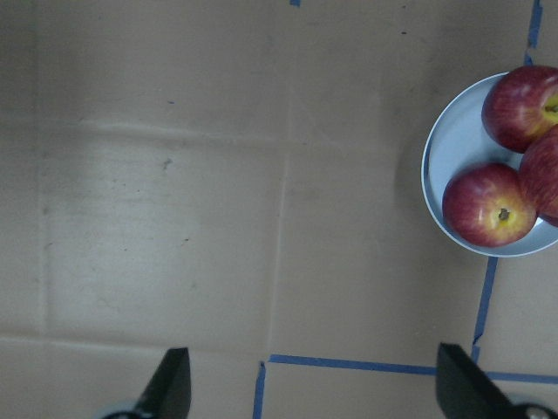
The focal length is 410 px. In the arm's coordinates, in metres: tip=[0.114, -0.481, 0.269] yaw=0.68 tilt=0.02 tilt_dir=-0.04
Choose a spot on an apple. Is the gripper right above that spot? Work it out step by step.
Apple: at (520, 106)
Where the gripper would land: (291, 236)
Offset right in the picture ≈ 0.192 m
Offset up in the picture ≈ 0.120 m
Picture right, in the arm's axes = (cos(yaw), sin(yaw)) = (cos(0.68), sin(0.68)) = (0.778, 0.629)
Picture up, in the arm's axes = (-sin(yaw), cos(yaw)) = (-0.629, 0.778)
Move = offset right × picture right + offset up × picture up = 0.192 × (0.778, 0.629) + 0.120 × (-0.629, 0.778) = (0.074, 0.214) m
Goal = tip + move = (0.114, -0.481) + (0.074, 0.214) = (0.188, -0.267) m
Distance to move = √(0.074² + 0.214²) = 0.226 m
Lined up (within 0.02 m)? 0.226 ≥ 0.02, so no
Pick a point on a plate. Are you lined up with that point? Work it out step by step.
Plate: at (459, 143)
Where the gripper would land: (291, 236)
Offset right in the picture ≈ 0.170 m
Offset up in the picture ≈ 0.093 m
Picture right, in the arm's axes = (cos(yaw), sin(yaw)) = (cos(0.68), sin(0.68)) = (0.778, 0.629)
Picture up, in the arm's axes = (-sin(yaw), cos(yaw)) = (-0.629, 0.778)
Move = offset right × picture right + offset up × picture up = 0.170 × (0.778, 0.629) + 0.093 × (-0.629, 0.778) = (0.074, 0.179) m
Goal = tip + move = (0.114, -0.481) + (0.074, 0.179) = (0.188, -0.302) m
Distance to move = √(0.074² + 0.179²) = 0.194 m
Lined up (within 0.02 m)? 0.194 ≥ 0.02, so no
